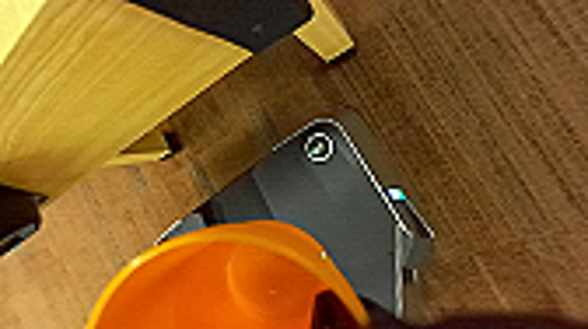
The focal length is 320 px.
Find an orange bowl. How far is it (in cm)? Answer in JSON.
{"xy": [229, 281], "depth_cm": 16.2}
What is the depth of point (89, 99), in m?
0.211
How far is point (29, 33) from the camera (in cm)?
14.0
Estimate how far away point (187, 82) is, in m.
0.246
